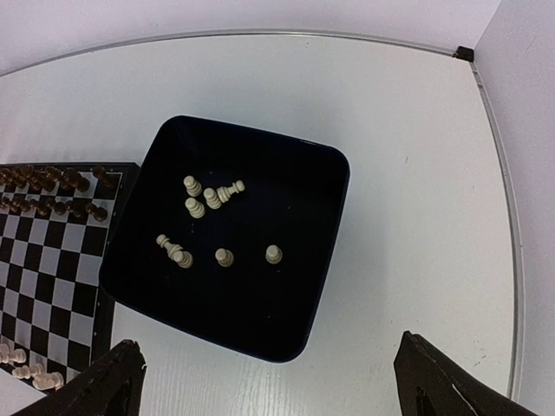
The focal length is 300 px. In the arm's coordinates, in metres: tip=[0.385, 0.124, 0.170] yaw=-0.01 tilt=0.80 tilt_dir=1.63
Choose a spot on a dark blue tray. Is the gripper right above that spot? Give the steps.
Dark blue tray: at (253, 307)
Where the gripper would land: (283, 327)
Error right in the image: about -0.026 m
Error up in the image: about 0.020 m
Image right, in the arm's axes = (cos(yaw), sin(yaw)) = (cos(-0.01), sin(-0.01)) = (1.000, -0.010)
Image up, in the arm's axes = (-sin(yaw), cos(yaw)) = (0.010, 1.000)
Move = error right * image right + error up * image up = -0.026 * (1.000, -0.010) + 0.020 * (0.010, 1.000) = (-0.026, 0.020) m
Target = tip + move = (0.385, 0.124) + (-0.026, 0.020) = (0.359, 0.144) m
Length of the move = sqrt((-0.026)^2 + 0.020^2) = 0.033 m
Lined up (within 0.02 m)? 0.033 >= 0.02, so no
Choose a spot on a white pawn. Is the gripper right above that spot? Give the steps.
White pawn: at (195, 207)
Where the gripper would land: (283, 327)
Error right in the image: about -0.081 m
Error up in the image: about 0.112 m
Image right, in the arm's axes = (cos(yaw), sin(yaw)) = (cos(-0.01), sin(-0.01)) = (1.000, -0.010)
Image up, in the arm's axes = (-sin(yaw), cos(yaw)) = (0.010, 1.000)
Move = error right * image right + error up * image up = -0.081 * (1.000, -0.010) + 0.112 * (0.010, 1.000) = (-0.080, 0.113) m
Target = tip + move = (0.385, 0.124) + (-0.080, 0.113) = (0.305, 0.237) m
Length of the move = sqrt((-0.080)^2 + 0.113^2) = 0.138 m
Lined up (within 0.02 m)? 0.138 >= 0.02, so no
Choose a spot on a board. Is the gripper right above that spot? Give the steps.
Board: at (56, 315)
Where the gripper would land: (283, 327)
Error right in the image: about -0.246 m
Error up in the image: about -0.006 m (measured parallel to the ground, though from here the point appears above the landing spot)
Image right, in the arm's axes = (cos(yaw), sin(yaw)) = (cos(-0.01), sin(-0.01)) = (1.000, -0.010)
Image up, in the arm's axes = (-sin(yaw), cos(yaw)) = (0.010, 1.000)
Move = error right * image right + error up * image up = -0.246 * (1.000, -0.010) + (-0.006) * (0.010, 1.000) = (-0.246, -0.004) m
Target = tip + move = (0.385, 0.124) + (-0.246, -0.004) = (0.139, 0.120) m
Length of the move = sqrt((-0.246)^2 + (-0.004)^2) = 0.246 m
Lined up (within 0.02 m)? 0.246 >= 0.02, so no
